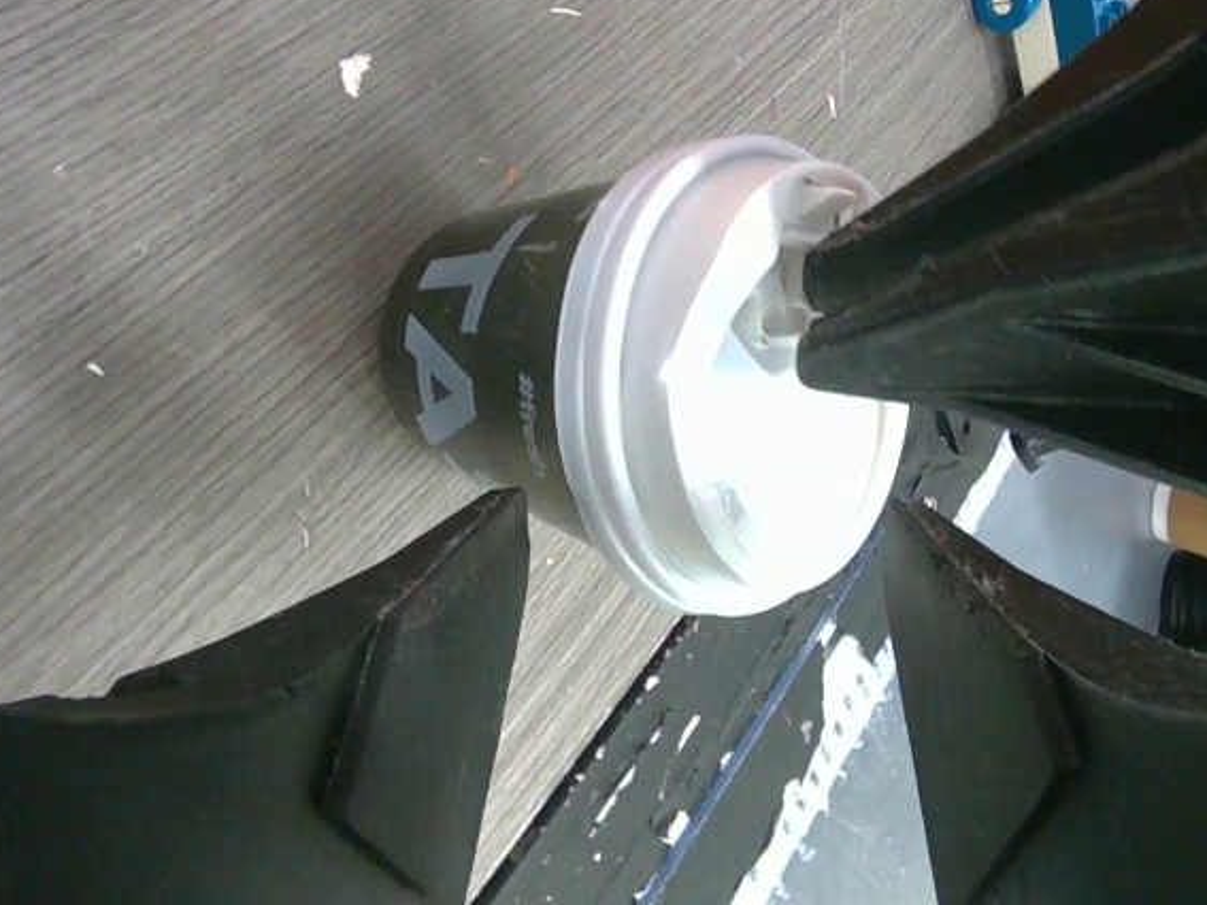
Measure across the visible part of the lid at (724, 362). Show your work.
Real span: about 8.1 cm
Edge pixels: (695, 148), (758, 610)
Span in the image = sqrt((758 - 695)^2 + (610 - 148)^2) = 466 px
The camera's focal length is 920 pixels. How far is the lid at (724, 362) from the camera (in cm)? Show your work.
Depth = focal length * real span / span in the image = 920 * 8.1 / 466 = 16.0 cm
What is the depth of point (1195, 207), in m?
0.114
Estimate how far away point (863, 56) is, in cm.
35.1
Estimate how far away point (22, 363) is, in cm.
16.5
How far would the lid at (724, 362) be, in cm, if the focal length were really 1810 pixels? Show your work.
Depth = focal length * real span / span in the image = 1810 * 8.1 / 466 = 31.5 cm
